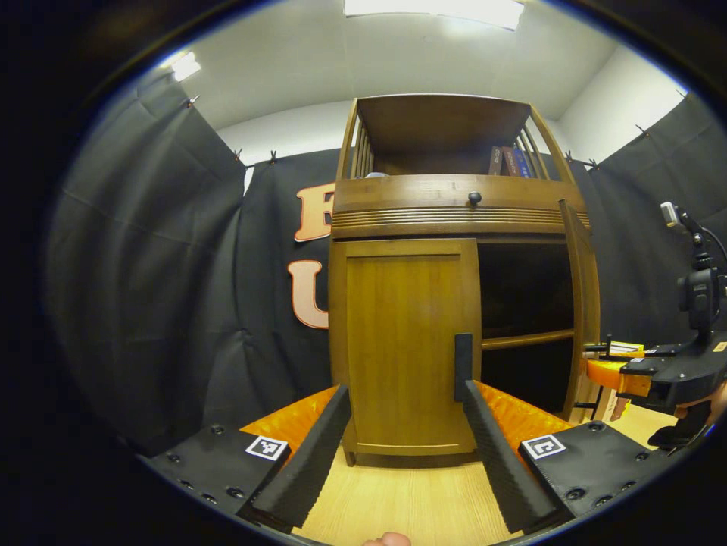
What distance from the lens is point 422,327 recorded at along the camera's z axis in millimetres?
418

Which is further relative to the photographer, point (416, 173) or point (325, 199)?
point (325, 199)

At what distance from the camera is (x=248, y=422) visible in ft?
2.621

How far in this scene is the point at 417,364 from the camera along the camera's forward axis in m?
0.411

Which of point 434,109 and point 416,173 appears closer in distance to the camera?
point 434,109

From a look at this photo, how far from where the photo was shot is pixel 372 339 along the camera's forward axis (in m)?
0.433

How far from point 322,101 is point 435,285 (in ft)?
6.714

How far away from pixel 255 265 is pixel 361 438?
93.3cm

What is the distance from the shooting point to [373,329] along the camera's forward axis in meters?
0.435

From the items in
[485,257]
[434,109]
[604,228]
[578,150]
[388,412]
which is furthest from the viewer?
[578,150]

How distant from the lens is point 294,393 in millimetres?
1007

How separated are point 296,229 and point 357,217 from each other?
68.9 centimetres

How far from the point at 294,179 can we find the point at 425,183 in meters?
0.916

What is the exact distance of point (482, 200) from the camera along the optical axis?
42.4 centimetres

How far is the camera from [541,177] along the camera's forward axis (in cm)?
55.5

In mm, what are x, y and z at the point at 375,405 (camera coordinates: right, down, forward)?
(14, 298, 418)

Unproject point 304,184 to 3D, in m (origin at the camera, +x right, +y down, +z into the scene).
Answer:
(-0.310, -0.500, 1.131)

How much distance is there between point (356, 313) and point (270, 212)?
935mm

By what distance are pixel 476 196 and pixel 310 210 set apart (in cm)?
83.5

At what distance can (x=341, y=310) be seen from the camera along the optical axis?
0.449 metres

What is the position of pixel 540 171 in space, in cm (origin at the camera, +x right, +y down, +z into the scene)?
(54.8, -38.5, 56.0)

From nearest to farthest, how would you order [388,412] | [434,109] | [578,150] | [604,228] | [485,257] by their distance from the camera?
[388,412]
[485,257]
[434,109]
[604,228]
[578,150]

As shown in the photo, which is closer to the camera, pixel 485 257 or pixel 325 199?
pixel 485 257
